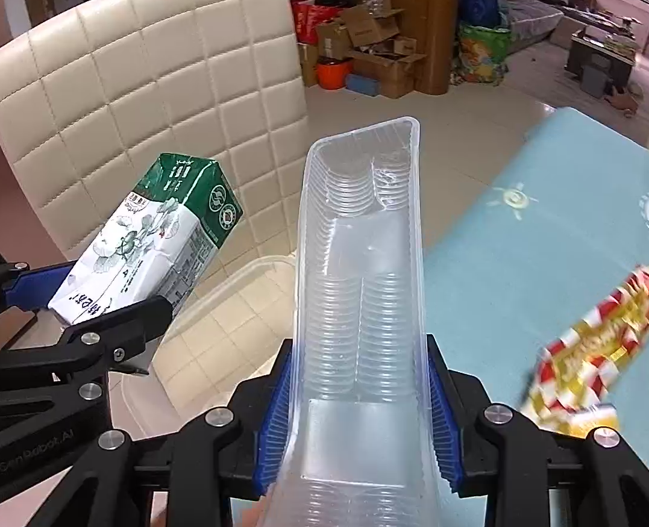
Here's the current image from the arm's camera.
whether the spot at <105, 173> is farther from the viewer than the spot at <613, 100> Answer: No
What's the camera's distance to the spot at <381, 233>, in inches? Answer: 5.8 inches.
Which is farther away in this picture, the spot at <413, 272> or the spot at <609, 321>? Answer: Looks like the spot at <609, 321>.
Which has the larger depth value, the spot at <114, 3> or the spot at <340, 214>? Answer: The spot at <114, 3> is further away.
